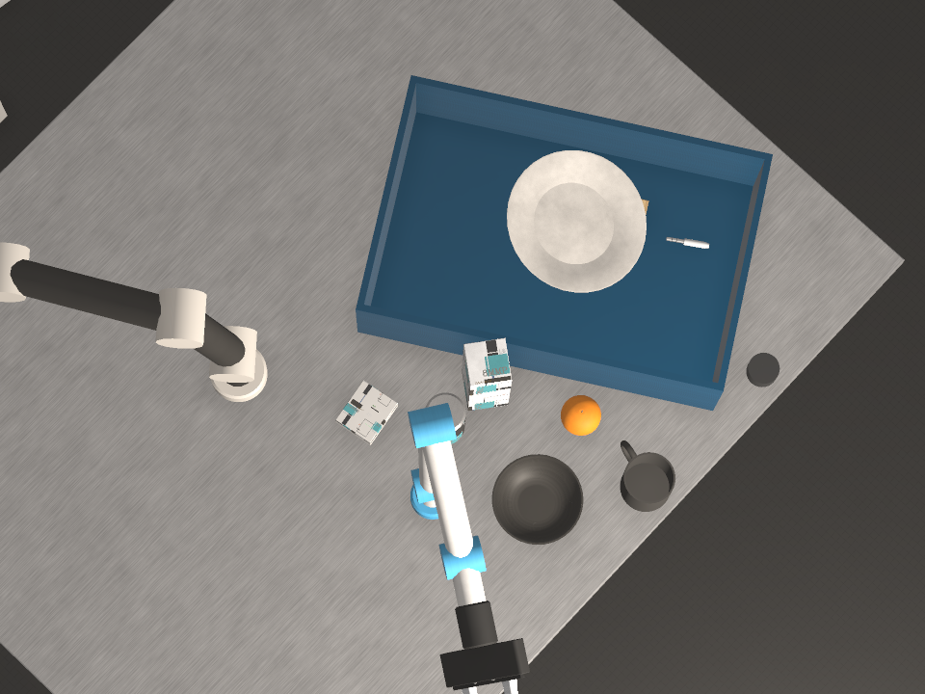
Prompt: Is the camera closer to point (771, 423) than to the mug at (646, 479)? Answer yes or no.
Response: no

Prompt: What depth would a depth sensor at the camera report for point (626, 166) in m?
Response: 4.94 meters

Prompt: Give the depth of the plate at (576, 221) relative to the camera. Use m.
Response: 4.85 meters

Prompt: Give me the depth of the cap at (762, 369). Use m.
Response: 4.84 meters

